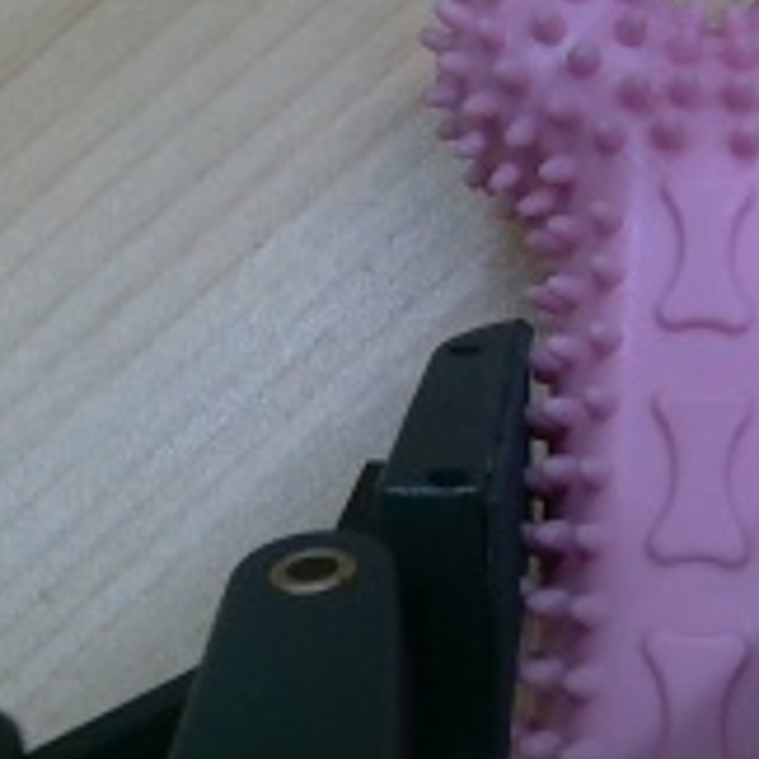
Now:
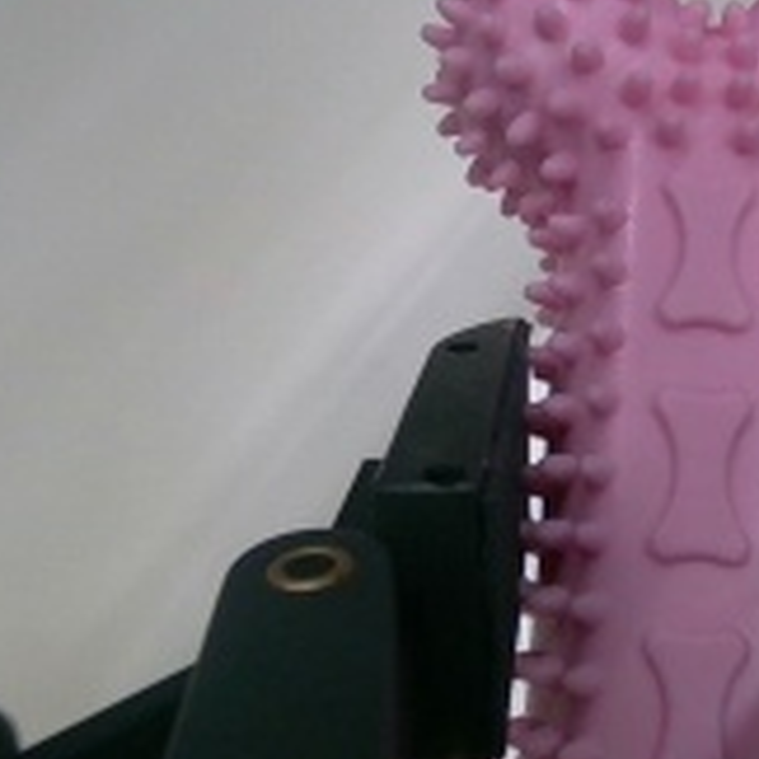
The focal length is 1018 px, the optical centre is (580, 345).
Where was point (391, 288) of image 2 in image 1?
out of view
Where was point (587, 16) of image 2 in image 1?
moved
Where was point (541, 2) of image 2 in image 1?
moved
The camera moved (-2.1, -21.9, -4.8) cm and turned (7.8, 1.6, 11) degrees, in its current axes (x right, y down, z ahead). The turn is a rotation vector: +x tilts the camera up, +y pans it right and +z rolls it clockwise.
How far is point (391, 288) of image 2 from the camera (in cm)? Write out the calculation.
In image 1: out of view, so can't triangulate
Depth by eye: about 27.2 cm
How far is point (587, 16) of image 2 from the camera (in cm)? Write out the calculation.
In image 1: it moved, so can't triangulate
Depth by eye: about 9.4 cm
